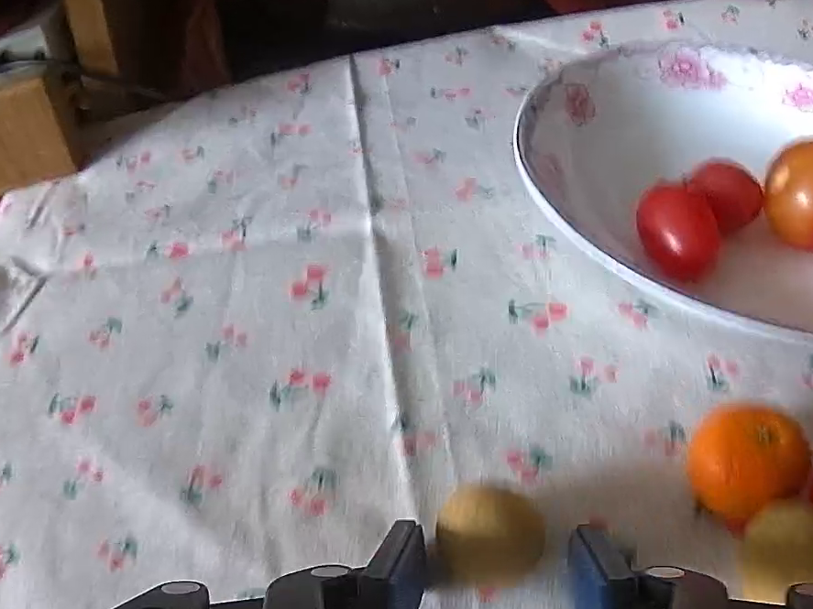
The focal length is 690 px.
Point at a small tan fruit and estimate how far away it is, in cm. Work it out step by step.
Pixel: (490, 533)
Edge pixels: (436, 527), (545, 549)
Size in the image = √((545 - 436)² + (549 - 527)²) = 111 px
Actual size ≈ 2.6 cm
Distance = focal length · actual size / size in the image = 690 · 2.6 / 111 = 16.2 cm
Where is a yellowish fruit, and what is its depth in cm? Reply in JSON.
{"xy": [791, 551], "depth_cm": 14.4}
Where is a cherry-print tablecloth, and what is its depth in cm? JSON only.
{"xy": [209, 336], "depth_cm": 21.2}
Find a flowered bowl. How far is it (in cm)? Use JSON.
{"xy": [686, 75], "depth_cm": 28.0}
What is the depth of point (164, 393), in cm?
19.8
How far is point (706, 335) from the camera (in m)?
0.215
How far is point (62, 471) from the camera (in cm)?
17.8
